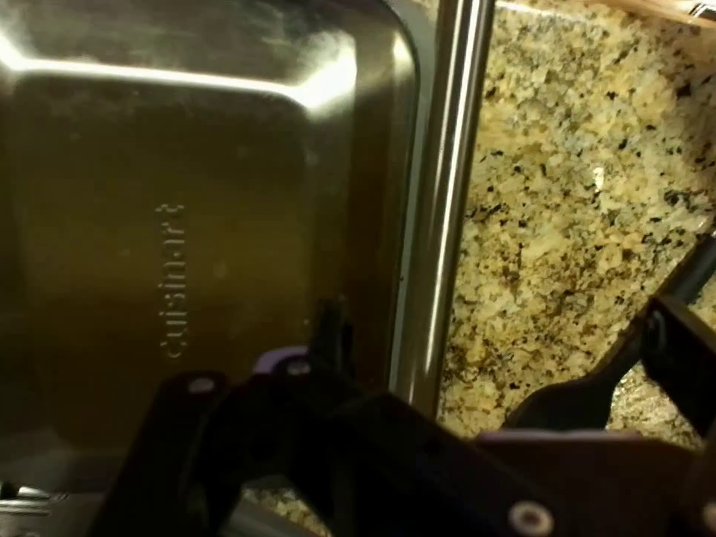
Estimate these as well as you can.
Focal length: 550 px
The distance of the black utensil at pixel column 575, row 399 from the lid at pixel column 102, row 224 is about 40 centimeters.
Out of the point at column 346, row 500 and the lid at pixel column 102, row 224, the one further from the camera is the lid at pixel column 102, row 224.
Relative to the camera, the bar at pixel column 441, row 224 sits at a depth of 21 centimeters.
The range from the camera to the black utensil at pixel column 575, row 399 is 47 centimeters.
